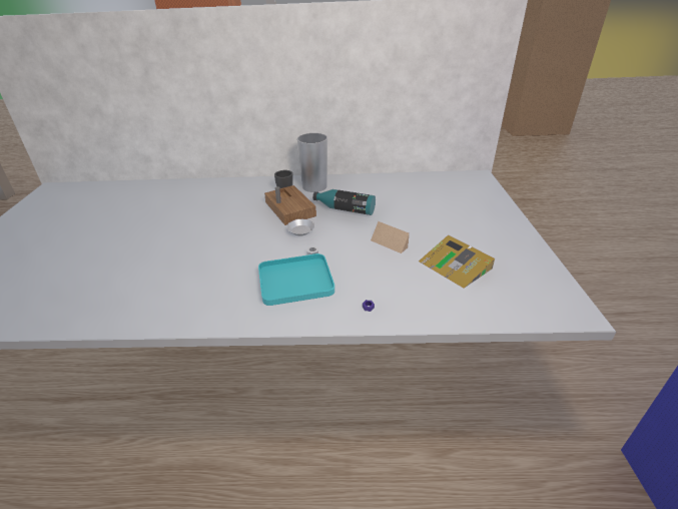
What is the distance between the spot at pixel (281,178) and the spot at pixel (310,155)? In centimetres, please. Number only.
14
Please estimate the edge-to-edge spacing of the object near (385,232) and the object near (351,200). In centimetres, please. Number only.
10
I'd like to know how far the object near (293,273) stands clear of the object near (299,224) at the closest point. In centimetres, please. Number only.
11
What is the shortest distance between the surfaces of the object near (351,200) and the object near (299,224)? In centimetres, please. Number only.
10
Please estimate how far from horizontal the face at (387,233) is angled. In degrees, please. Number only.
54
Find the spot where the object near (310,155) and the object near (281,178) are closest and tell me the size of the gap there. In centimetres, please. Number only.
3
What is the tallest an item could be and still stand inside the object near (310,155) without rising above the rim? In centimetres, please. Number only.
18
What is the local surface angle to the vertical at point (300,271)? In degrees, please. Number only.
90
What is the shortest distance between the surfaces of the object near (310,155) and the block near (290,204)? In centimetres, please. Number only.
5
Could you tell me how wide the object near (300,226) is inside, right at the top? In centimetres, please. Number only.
9
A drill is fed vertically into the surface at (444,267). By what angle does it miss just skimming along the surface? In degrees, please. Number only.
74
